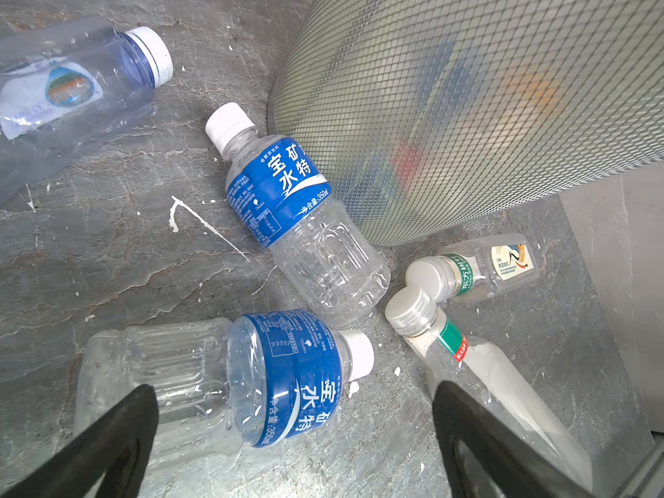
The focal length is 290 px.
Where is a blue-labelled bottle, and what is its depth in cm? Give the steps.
Position in the image: (284, 203)
Endpoints: (216, 110), (368, 311)
Apparent size = √((368 - 216)² + (311 - 110)²) = 252 px
Physical size ≈ 16.0 cm
Depth = focal length · physical size / apparent size = 290 · 16.0 / 252 = 18.4 cm
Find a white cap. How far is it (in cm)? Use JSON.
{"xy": [146, 37], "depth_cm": 18.2}
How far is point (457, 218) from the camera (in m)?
0.217
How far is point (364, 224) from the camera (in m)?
0.243
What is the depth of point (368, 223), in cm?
24.1
